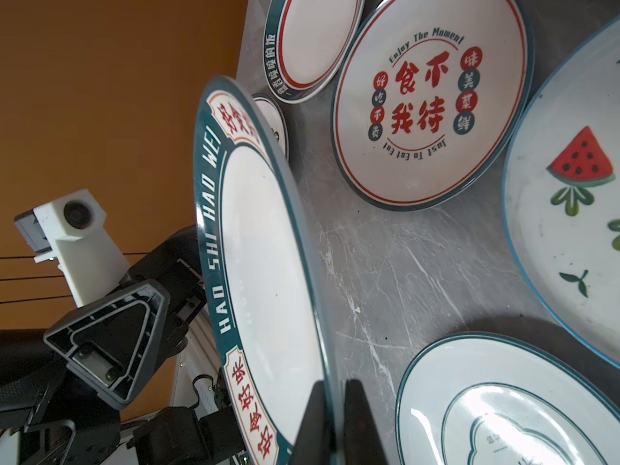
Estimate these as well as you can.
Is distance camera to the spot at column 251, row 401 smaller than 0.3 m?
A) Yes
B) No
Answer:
A) Yes
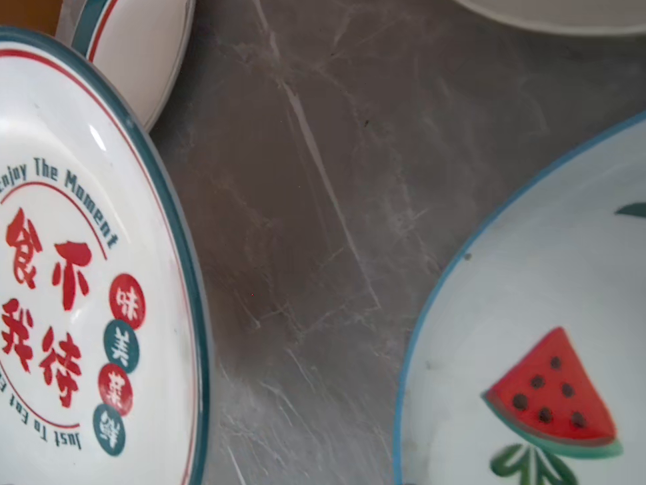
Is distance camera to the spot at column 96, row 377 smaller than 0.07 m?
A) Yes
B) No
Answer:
B) No
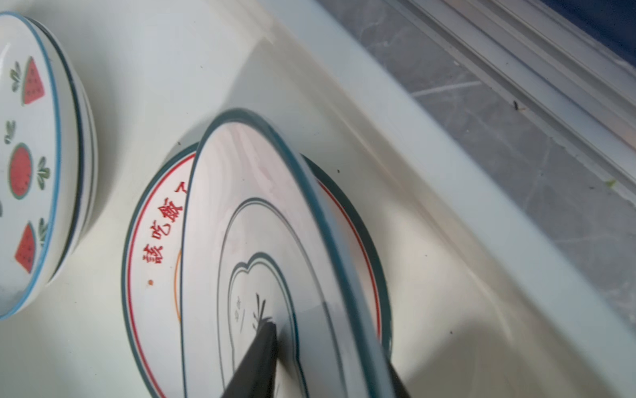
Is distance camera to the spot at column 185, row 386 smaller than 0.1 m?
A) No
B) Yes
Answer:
A) No
